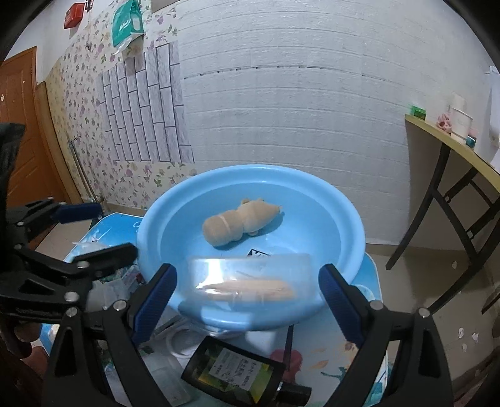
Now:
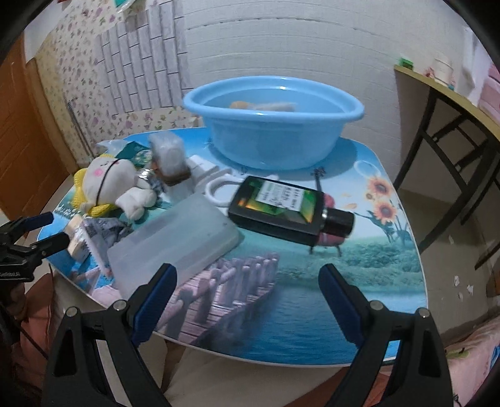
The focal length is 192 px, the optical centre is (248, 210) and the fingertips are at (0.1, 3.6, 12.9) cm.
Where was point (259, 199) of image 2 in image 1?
[212, 373]
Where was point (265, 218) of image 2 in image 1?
[215, 393]
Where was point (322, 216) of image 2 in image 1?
[276, 390]
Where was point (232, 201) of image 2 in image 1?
[185, 368]
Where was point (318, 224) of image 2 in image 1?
[269, 399]
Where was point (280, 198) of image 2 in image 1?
[234, 372]
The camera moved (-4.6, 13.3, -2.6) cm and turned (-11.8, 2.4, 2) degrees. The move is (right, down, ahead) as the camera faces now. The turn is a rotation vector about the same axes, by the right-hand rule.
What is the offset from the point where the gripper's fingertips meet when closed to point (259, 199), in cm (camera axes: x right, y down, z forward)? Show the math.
Match in image 1: (212, 373)
Lens distortion: too large to triangulate
Depth ≈ 18.2 cm
Right of the camera = (x − centre x) × depth ÷ focal length = (259 − 248) × 18.2 ÷ 192 = 1.0 cm
Down from the camera = (y − centre y) × depth ÷ focal length = (199 − 210) × 18.2 ÷ 192 = -1.0 cm
From the fingertips = (right, down, depth) − fingertips = (1.0, -1.0, 18.2) − (0.1, 3.6, 12.9) = (0.9, -4.6, 5.3) cm
Would closing now pinch that exact spot? no
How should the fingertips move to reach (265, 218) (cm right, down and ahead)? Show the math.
Match in image 1: (215, 393)
Lens distortion: too large to triangulate
Depth ≈ 16.8 cm
Right of the camera = (x − centre x) × depth ÷ focal length = (265 − 248) × 16.8 ÷ 192 = 1.5 cm
Down from the camera = (y − centre y) × depth ÷ focal length = (218 − 210) × 16.8 ÷ 192 = 0.7 cm
From the fingertips = (right, down, depth) − fingertips = (1.5, 0.7, 16.8) − (0.1, 3.6, 12.9) = (1.4, -2.9, 3.9) cm
Would closing now pinch that exact spot? no
